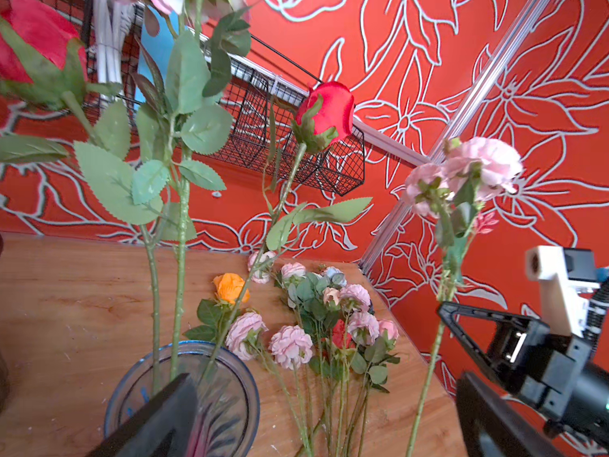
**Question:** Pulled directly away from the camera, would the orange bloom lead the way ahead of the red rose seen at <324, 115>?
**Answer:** Yes

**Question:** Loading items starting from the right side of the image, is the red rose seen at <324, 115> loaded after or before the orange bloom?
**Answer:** Before

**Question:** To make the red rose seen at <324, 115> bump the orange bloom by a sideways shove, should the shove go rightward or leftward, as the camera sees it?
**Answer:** Leftward

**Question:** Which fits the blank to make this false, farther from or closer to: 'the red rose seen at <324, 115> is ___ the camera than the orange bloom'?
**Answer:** Farther from

